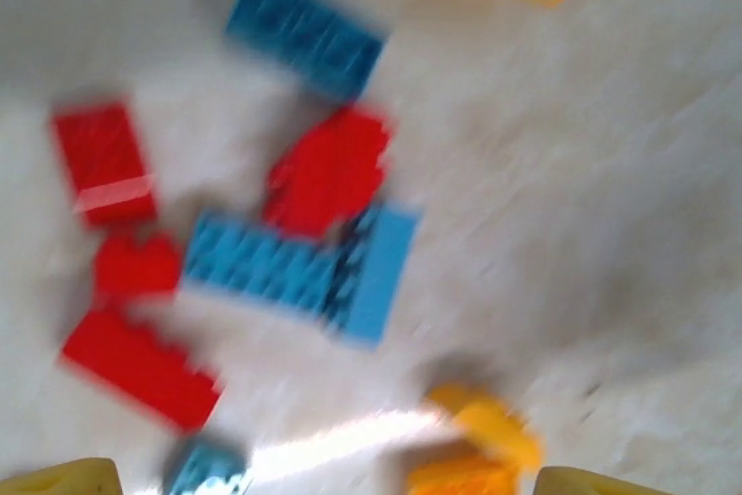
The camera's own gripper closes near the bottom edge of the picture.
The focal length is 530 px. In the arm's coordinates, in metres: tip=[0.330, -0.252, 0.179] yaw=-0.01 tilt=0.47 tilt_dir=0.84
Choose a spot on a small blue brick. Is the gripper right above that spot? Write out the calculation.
Small blue brick: pixel (289, 24)
Going straight down, the gripper lands at: (218, 334)
Error right in the image ≈ 0.029 m
Error up in the image ≈ 0.133 m
Image right, in the arm's axes = (cos(yaw), sin(yaw)) = (cos(-0.01), sin(-0.01)) = (1.000, -0.010)
Image up, in the arm's axes = (-sin(yaw), cos(yaw)) = (0.010, 1.000)
Move = error right * image right + error up * image up = 0.029 * (1.000, -0.010) + 0.133 * (0.010, 1.000) = (0.030, 0.133) m
Target = tip + move = (0.330, -0.252) + (0.030, 0.133) = (0.360, -0.119) m
Distance to move = sqrt(0.030^2 + 0.133^2) = 0.136 m
Lined up (within 0.02 m)? 0.136 >= 0.02, so no
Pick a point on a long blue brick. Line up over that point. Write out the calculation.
Long blue brick: pixel (239, 258)
Going straight down, the gripper lands at: (218, 334)
Error right in the image ≈ 0.008 m
Error up in the image ≈ 0.036 m
Image right, in the arm's axes = (cos(yaw), sin(yaw)) = (cos(-0.01), sin(-0.01)) = (1.000, -0.010)
Image up, in the arm's axes = (-sin(yaw), cos(yaw)) = (0.010, 1.000)
Move = error right * image right + error up * image up = 0.008 * (1.000, -0.010) + 0.036 * (0.010, 1.000) = (0.008, 0.036) m
Target = tip + move = (0.330, -0.252) + (0.008, 0.036) = (0.338, -0.216) m
Distance to move = sqrt(0.008^2 + 0.036^2) = 0.037 m
Already lined up (within 0.02 m)? 0.037 >= 0.02, so no
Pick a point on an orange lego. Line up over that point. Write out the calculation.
Orange lego: pixel (462, 494)
Going straight down, the gripper lands at: (218, 334)
Error right in the image ≈ 0.121 m
Error up in the image ≈ -0.088 m
Image right, in the arm's axes = (cos(yaw), sin(yaw)) = (cos(-0.01), sin(-0.01)) = (1.000, -0.010)
Image up, in the arm's axes = (-sin(yaw), cos(yaw)) = (0.010, 1.000)
Move = error right * image right + error up * image up = 0.121 * (1.000, -0.010) + (-0.088) * (0.010, 1.000) = (0.120, -0.089) m
Target = tip + move = (0.330, -0.252) + (0.120, -0.089) = (0.450, -0.341) m
Distance to move = sqrt(0.120^2 + (-0.089)^2) = 0.149 m
Already lined up (within 0.02 m)? 0.149 >= 0.02, so no
